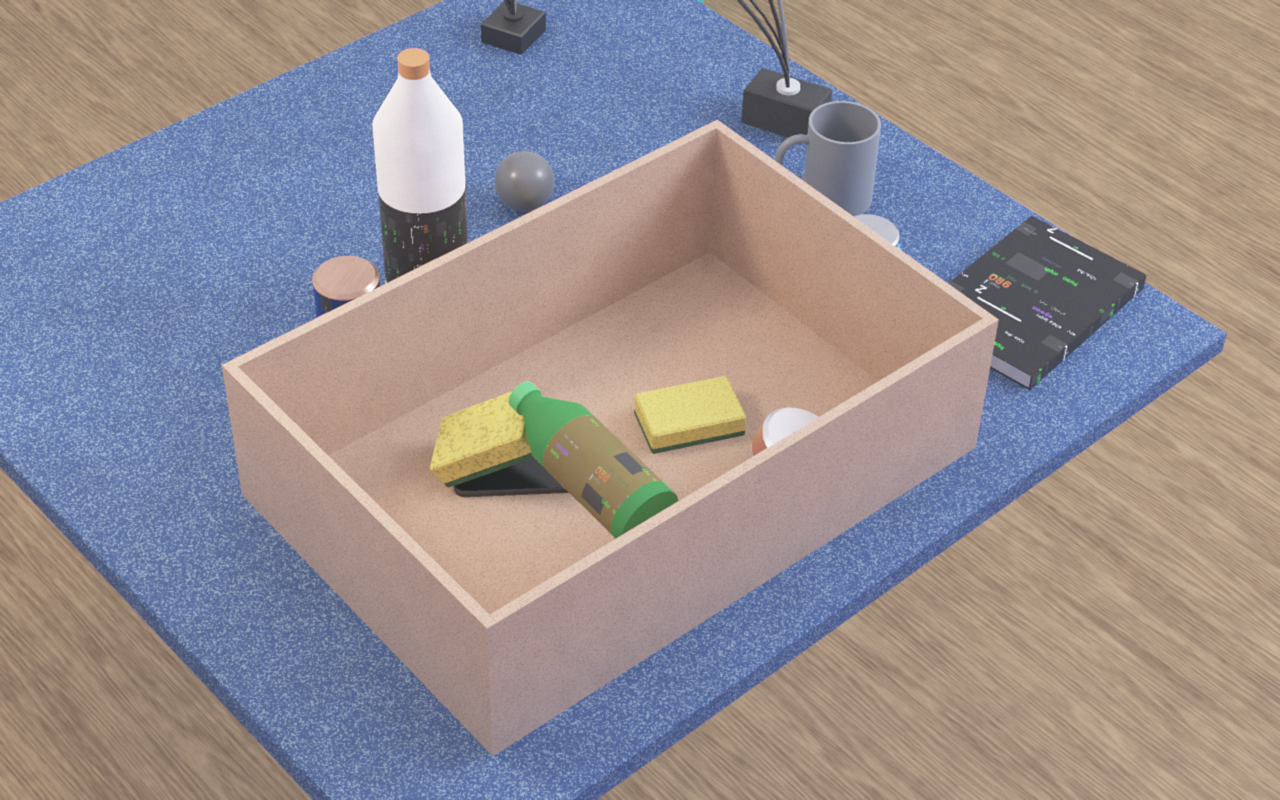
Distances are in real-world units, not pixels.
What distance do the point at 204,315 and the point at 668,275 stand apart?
0.493 m

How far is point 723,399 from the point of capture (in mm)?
2143

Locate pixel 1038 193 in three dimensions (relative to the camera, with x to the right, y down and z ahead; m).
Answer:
(0.729, -0.378, 3.946)

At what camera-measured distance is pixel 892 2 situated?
4390mm

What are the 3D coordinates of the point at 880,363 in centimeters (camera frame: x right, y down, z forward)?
(24.4, -3.7, 218.9)

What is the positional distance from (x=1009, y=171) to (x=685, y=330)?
6.173ft

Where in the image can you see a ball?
(524, 181)

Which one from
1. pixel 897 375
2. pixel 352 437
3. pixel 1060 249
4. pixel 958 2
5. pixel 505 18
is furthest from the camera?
pixel 958 2

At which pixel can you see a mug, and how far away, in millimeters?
[840, 153], 2337 millimeters

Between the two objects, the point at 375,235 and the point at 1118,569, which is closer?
the point at 375,235

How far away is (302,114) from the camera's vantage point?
2520 millimetres

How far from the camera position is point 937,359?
199.0 centimetres

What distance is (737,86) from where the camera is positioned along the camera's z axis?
2.577 meters

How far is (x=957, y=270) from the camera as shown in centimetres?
234.0

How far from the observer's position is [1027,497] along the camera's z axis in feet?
11.119

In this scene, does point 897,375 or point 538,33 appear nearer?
point 897,375

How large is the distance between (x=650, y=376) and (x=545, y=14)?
63.3cm

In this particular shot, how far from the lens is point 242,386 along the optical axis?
6.371ft

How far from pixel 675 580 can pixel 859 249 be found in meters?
0.428
